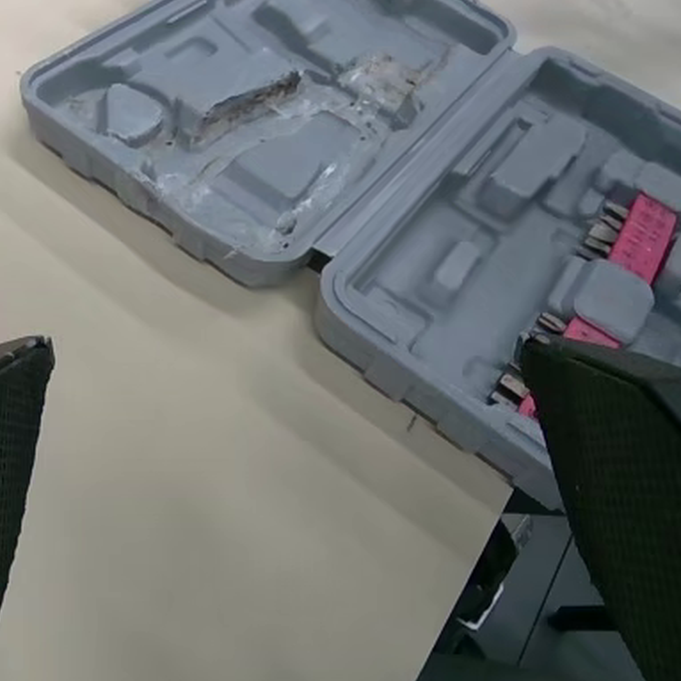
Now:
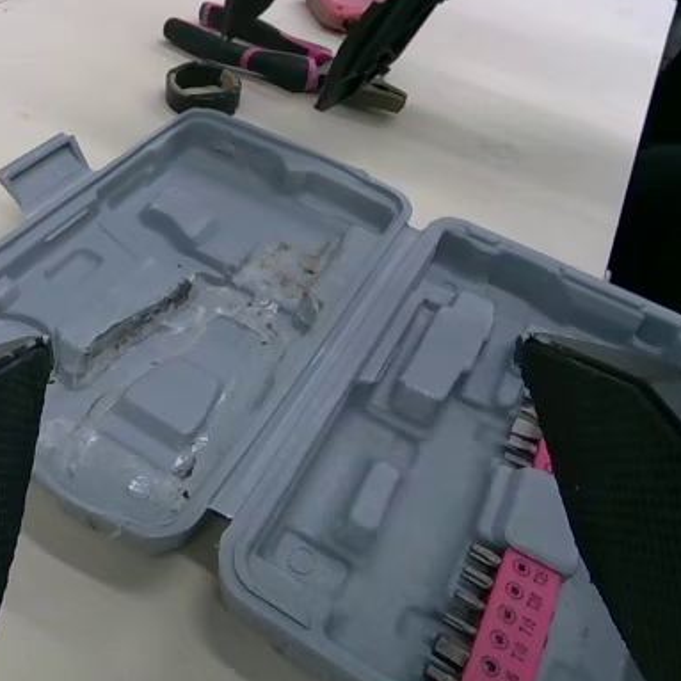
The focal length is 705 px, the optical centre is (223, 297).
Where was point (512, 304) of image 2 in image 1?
[602, 137]
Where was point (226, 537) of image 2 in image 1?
[328, 269]
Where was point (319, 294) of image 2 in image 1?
[421, 96]
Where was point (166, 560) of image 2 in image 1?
[265, 295]
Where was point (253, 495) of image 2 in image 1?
[352, 243]
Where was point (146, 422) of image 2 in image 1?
[254, 184]
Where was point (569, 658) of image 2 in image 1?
hidden
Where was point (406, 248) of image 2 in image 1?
[508, 68]
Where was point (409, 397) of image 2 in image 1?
[497, 193]
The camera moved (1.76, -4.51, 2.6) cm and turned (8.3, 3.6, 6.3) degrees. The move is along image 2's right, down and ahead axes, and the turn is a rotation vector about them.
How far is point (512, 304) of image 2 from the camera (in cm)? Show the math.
In image 1: (602, 137)
Lens distortion: too large to triangulate
Depth by eye ≈ 29.0 cm
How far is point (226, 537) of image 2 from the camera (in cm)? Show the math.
In image 1: (328, 269)
Lens distortion: small
With the camera's turn undone = (328, 269) rotated by (-8.3, -3.6, -6.3) degrees = (285, 362)
Shift in y = 362 - 537 = -175 px
Pixels from centre = 362 - 297 = 65 px
Depth = (focal length * move down - pixels from centre * move ahead) / shift = (705 * (-4.51) - 65 * 2.6) / (-175) = (-3179.55 - 169) / (-175) = -3348.55 / (-175) = 19.1 cm
